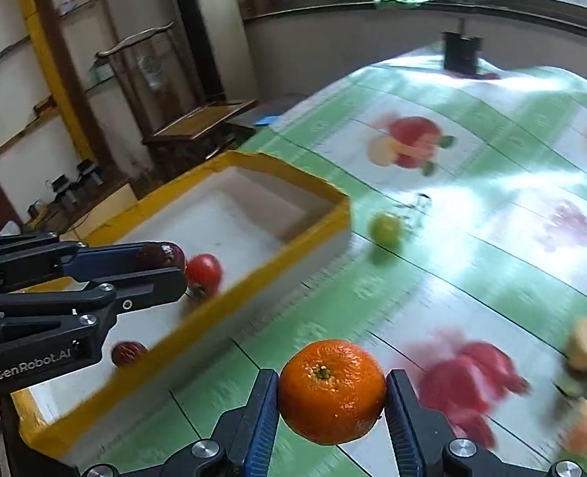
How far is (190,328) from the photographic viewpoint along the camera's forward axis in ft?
0.674

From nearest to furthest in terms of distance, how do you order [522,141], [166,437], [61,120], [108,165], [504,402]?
1. [504,402]
2. [166,437]
3. [522,141]
4. [61,120]
5. [108,165]

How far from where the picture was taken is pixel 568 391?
152 mm

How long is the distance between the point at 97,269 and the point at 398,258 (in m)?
0.211

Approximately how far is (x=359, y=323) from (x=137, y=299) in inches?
5.60

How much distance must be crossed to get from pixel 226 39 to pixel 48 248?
6.233ft

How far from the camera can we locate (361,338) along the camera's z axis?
0.222 m

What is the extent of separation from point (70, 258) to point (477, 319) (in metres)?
0.252

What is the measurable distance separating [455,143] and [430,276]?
0.614 feet

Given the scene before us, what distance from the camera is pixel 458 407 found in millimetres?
169

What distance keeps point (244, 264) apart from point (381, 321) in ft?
0.409

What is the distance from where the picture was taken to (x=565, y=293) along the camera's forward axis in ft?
0.670

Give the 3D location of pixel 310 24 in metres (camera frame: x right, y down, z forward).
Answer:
(0.061, -1.091, 1.583)

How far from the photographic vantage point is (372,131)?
38.9cm

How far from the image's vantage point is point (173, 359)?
207 mm

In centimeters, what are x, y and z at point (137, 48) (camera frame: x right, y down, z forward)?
(-76.6, -94.7, 146.2)

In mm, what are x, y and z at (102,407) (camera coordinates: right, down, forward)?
(-121, 98, 181)

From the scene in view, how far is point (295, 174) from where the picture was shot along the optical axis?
12.29 inches

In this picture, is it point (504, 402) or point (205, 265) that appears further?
point (205, 265)

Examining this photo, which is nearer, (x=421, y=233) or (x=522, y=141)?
(x=421, y=233)

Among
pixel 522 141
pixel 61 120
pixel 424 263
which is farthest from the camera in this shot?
pixel 61 120

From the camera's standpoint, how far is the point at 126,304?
15.5cm

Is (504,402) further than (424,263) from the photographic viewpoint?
No
